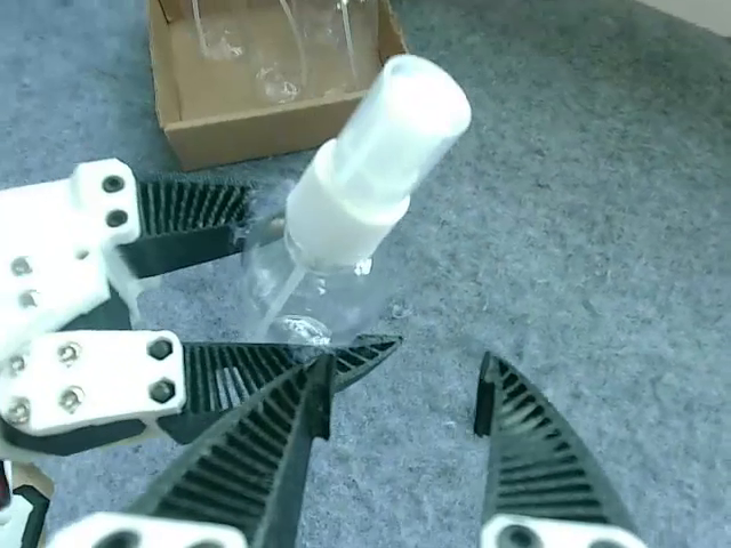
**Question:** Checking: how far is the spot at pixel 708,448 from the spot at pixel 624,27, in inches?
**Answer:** 12.3 in

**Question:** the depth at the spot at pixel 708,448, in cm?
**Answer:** 26.7 cm

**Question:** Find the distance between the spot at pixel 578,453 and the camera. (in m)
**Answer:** 0.092 m

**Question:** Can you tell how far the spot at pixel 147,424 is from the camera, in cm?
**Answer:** 11.7 cm

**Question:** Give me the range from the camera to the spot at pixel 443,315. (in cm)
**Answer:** 29.6 cm

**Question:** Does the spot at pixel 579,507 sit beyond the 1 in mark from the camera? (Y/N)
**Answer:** Y

